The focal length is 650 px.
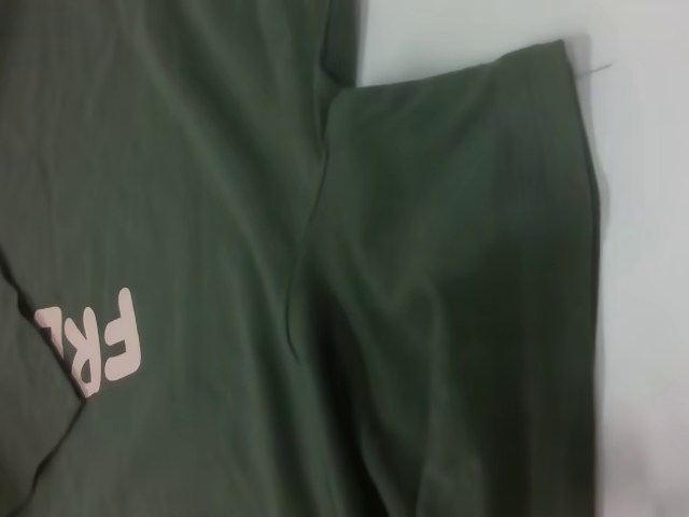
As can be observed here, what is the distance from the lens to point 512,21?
227mm

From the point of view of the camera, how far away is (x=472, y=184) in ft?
0.73

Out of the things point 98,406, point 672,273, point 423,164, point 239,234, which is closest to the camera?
point 672,273

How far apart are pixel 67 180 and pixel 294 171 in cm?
19.6

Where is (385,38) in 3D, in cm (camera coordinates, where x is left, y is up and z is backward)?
(-1.4, 8.9, -26.2)

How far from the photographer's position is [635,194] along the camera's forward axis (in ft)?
0.65

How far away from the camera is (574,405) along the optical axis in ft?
0.67

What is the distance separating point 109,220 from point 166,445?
0.435ft

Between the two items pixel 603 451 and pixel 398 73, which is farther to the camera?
pixel 398 73

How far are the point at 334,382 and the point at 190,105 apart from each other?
0.16m

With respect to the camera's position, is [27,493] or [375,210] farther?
[27,493]

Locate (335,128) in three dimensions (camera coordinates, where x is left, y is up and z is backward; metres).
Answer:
(0.006, 0.052, -0.257)

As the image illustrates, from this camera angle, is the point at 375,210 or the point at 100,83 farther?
the point at 100,83

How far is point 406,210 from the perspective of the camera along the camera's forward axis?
23.8 centimetres

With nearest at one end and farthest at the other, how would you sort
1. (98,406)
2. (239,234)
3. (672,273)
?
(672,273), (239,234), (98,406)

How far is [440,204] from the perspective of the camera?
0.751 feet

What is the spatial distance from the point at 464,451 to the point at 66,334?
10.93 inches

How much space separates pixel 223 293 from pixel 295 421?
7.4 centimetres

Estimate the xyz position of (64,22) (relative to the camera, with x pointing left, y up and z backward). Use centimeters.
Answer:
(18.3, 15.3, -42.1)

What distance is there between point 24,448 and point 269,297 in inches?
9.36

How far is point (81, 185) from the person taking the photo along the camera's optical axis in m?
0.40

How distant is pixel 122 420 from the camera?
35.4cm

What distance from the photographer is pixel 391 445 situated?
0.24 metres
